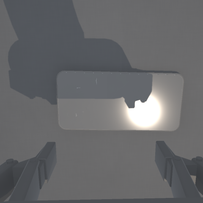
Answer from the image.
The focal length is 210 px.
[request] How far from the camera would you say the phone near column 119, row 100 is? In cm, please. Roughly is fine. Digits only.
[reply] 25
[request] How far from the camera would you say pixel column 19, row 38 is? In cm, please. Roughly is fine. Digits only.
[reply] 25
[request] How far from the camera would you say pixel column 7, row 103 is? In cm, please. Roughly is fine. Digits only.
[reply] 27
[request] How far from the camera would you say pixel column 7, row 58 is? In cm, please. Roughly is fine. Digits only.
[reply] 25
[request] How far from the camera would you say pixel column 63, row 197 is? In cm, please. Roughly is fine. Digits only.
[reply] 30
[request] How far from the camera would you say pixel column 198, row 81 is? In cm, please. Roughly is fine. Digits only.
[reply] 25
